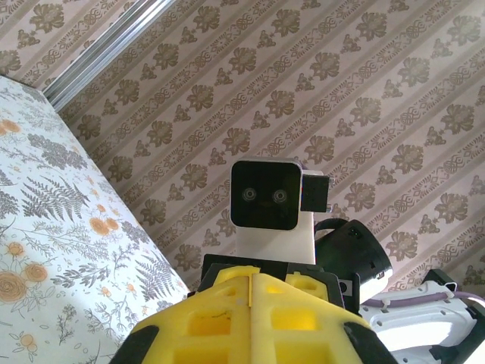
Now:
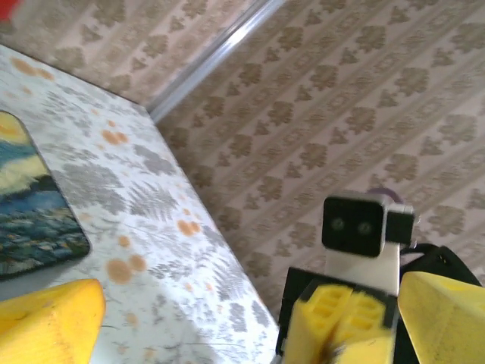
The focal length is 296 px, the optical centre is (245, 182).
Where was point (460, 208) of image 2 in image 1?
[370, 184]
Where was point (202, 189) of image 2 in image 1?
[120, 182]
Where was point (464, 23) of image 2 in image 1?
[367, 12]
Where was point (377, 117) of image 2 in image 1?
[296, 100]
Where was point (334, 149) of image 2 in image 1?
[257, 133]
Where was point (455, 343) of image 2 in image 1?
on the gripper
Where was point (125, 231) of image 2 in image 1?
[17, 237]
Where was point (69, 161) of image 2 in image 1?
out of view
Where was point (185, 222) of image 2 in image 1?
[99, 220]
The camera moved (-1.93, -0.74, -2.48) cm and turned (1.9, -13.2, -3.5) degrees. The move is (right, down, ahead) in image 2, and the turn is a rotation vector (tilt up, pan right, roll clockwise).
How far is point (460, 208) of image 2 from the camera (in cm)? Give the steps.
Same point in image 1: (370, 184)
Lens distortion: small
With the camera's turn undone = (370, 184) rotated by (-1.9, 13.2, 3.5) degrees = (460, 206)
Shift in y = 206 - 208 = -2 px, too small to triangulate
Depth ≈ 60.8 cm
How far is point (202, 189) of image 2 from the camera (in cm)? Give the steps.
Same point in image 1: (120, 182)
Lens distortion: small
With the camera's turn undone = (120, 182) rotated by (-1.9, 13.2, 3.5) degrees = (194, 186)
Shift in x = 194 - 202 = -8 px, too small to triangulate
Depth ≈ 82.3 cm
